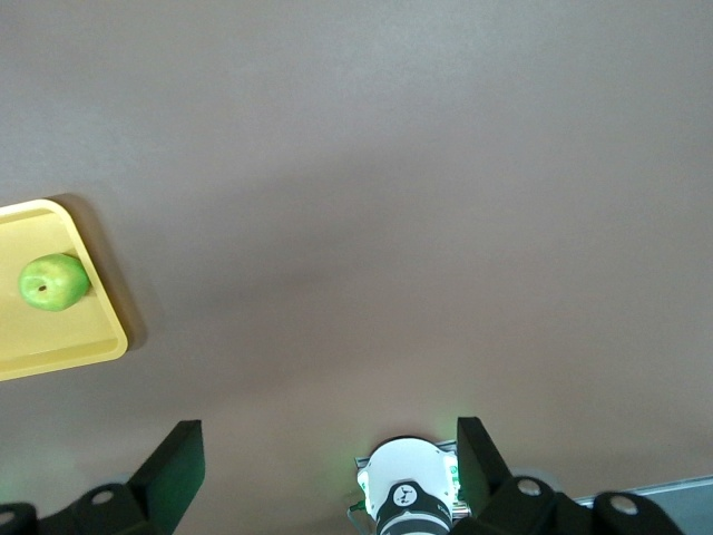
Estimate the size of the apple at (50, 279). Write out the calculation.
Actual size ≈ 7.7 cm
Edges: (40, 258), (65, 308)
Size in the image = √((65 − 40)² + (308 − 258)²) = 56 px
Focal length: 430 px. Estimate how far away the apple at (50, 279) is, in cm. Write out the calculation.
Distance from the camera = focal length × actual size ÷ size in the image = 430 × 7.7 ÷ 56 = 59.1 cm
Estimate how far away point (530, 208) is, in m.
0.61
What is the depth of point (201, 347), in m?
0.71
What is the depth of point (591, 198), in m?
0.61
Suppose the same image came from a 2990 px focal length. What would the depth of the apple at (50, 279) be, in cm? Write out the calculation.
Distance from the camera = focal length × actual size ÷ size in the image = 2990 × 7.7 ÷ 56 = 411.1 cm
